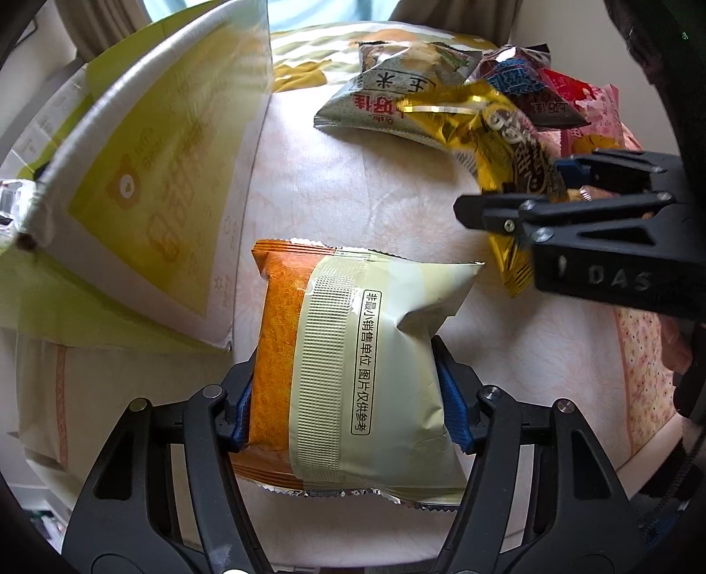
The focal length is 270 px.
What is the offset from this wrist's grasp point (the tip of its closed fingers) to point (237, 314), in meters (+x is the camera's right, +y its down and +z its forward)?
(-0.063, -0.012, 0.008)

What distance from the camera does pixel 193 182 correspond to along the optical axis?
0.321ft

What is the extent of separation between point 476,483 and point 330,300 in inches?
2.54

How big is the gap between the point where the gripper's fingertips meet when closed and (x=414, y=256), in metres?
0.062

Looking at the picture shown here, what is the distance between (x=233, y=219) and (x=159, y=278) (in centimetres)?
7.9

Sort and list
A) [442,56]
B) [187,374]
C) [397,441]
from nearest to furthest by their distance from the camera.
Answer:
[397,441] → [187,374] → [442,56]

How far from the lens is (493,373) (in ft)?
0.400

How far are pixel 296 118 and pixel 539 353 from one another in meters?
0.260

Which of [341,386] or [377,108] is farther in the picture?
[377,108]

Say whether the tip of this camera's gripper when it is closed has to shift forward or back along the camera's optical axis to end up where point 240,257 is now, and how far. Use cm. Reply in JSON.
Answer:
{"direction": "forward", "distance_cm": 2.6}

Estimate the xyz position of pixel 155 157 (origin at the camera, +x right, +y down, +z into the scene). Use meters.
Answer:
(-0.067, -0.039, 0.068)

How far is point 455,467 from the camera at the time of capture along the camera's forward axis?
68mm

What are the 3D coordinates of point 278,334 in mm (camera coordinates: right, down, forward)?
(-22, 19, 78)

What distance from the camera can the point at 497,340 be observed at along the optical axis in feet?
0.425

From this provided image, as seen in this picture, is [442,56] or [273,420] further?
[442,56]

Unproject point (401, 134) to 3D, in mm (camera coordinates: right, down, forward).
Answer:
(35, -100, 176)

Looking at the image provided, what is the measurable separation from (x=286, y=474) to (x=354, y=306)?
6.1 centimetres

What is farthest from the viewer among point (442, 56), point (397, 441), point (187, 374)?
point (442, 56)

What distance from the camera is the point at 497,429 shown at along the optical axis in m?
0.056

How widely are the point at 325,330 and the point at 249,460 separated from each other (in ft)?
0.177

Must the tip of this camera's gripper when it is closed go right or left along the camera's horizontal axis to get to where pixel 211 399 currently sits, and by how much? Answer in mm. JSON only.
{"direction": "left", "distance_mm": 43}

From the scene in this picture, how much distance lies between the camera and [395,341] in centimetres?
7.6

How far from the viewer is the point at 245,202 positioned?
0.171 metres

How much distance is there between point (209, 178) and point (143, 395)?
0.434 ft

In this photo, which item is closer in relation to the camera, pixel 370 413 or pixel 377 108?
pixel 370 413

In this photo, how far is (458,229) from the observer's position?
161 millimetres

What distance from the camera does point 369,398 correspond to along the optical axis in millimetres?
69
